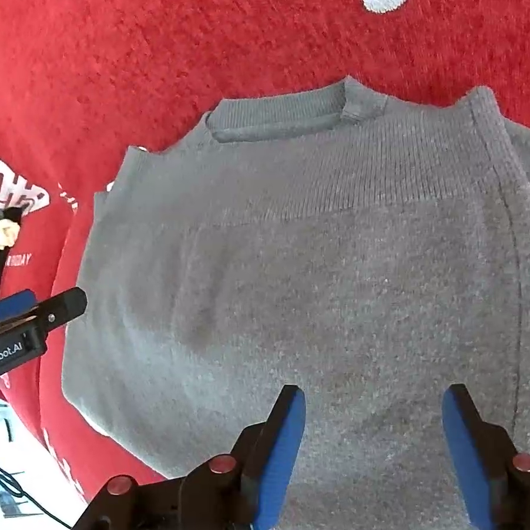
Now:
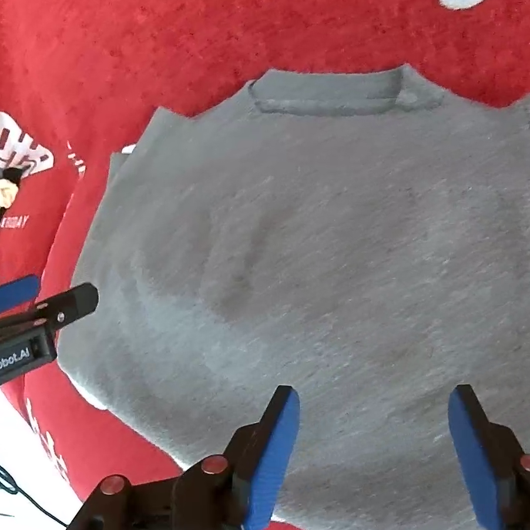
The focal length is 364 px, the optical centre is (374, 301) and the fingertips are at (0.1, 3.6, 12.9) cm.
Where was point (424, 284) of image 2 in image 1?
[366, 305]
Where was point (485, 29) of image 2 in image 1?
[417, 27]
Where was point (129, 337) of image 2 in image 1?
[122, 370]
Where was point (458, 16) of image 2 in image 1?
[387, 19]
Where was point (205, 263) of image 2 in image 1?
[176, 298]
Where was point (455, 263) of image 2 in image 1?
[396, 281]
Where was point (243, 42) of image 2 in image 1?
[192, 76]
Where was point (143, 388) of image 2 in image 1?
[137, 416]
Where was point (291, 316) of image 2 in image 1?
[247, 345]
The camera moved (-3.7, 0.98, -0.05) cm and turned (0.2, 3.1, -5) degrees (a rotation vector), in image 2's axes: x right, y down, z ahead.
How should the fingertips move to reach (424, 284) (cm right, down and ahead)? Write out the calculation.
Same point in image 1: (366, 305)
Lens distortion: small
Corrected for the turn = (366, 305) rotated by (-0.2, -3.1, 5) degrees = (346, 305)
Disparity in x = 346 − 424 = -78 px
Pixels from centre = 346 − 374 = -28 px
Depth = (focal length × move right − pixels from centre × move ahead) / disparity = (364 × (-3.7) − (-28) × (-0.05)) / (-78) = (-1346.8 − 1.4) / (-78) = -1348.2 / (-78) = 17.3 cm
Right of the camera = (x − centre x) × depth / focal length = (424 − 374) × 17.3 / 364 = 2.4 cm
Down from the camera = (y − centre y) × depth / focal length = (284 − 301) × 17.3 / 364 = -0.8 cm
Offset = (right, down, depth) − fingertips = (2.4, -0.8, 17.3) − (0.1, 3.6, 12.9) = (2.3, -4.4, 4.4) cm
Would closing now pinch that exact spot? no
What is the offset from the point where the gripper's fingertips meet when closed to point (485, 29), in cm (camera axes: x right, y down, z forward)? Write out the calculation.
Same point in image 1: (417, 27)
Lens distortion: too large to triangulate
Depth ≈ 15.9 cm
Right of the camera ≈ 6.4 cm
Down from the camera ≈ -15.7 cm
Offset = (right, down, depth) − fingertips = (6.4, -15.7, 15.9) − (0.1, 3.6, 12.9) = (6.3, -19.3, 3.0) cm
Would closing now pinch that exact spot? no
